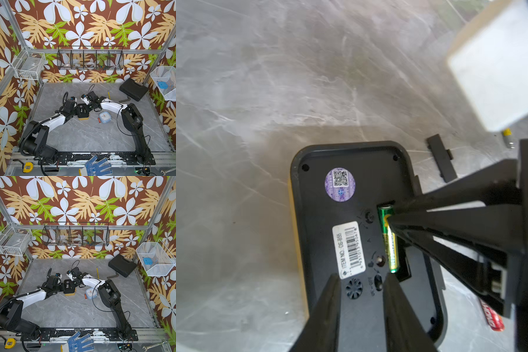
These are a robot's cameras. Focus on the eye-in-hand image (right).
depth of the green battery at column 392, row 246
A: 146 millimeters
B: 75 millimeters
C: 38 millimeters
A

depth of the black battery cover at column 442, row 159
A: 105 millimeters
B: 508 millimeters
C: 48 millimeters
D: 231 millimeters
D

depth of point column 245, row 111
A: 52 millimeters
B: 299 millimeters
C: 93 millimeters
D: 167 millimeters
D

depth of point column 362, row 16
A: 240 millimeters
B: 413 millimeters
A

